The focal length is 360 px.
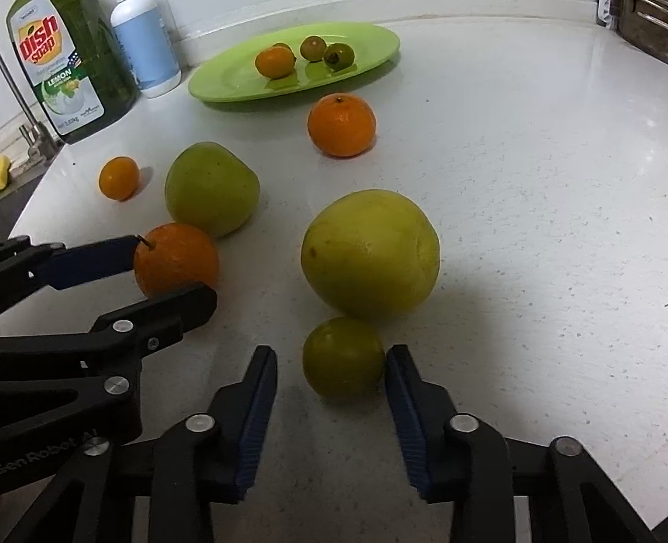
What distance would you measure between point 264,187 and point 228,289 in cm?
7.6

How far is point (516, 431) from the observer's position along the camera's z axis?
0.110 meters

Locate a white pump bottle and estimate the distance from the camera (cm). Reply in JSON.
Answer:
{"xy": [144, 36], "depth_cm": 31.0}

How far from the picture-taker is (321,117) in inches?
7.96

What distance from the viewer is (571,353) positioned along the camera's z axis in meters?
0.123

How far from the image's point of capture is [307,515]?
0.343ft

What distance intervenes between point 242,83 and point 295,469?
13.49 inches

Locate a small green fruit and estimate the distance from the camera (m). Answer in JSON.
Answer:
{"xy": [342, 355], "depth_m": 0.116}

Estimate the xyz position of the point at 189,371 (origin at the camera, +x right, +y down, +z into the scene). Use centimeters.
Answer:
(-6.3, 4.4, 14.6)

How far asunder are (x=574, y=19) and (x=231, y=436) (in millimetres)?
745

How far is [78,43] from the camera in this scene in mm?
266

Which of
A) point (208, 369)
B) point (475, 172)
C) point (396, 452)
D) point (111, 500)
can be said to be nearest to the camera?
point (111, 500)

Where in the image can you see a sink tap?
(7, 75)

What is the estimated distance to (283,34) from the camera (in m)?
0.387

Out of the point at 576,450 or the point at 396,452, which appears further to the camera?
the point at 396,452

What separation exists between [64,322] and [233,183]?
137 mm

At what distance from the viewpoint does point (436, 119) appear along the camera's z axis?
237 millimetres

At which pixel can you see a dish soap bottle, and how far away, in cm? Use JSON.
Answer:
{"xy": [62, 48], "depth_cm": 25.8}

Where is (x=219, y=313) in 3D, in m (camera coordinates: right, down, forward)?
(-0.053, 0.020, 0.162)

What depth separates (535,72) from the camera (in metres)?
0.279

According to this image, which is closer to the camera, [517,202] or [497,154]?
[517,202]
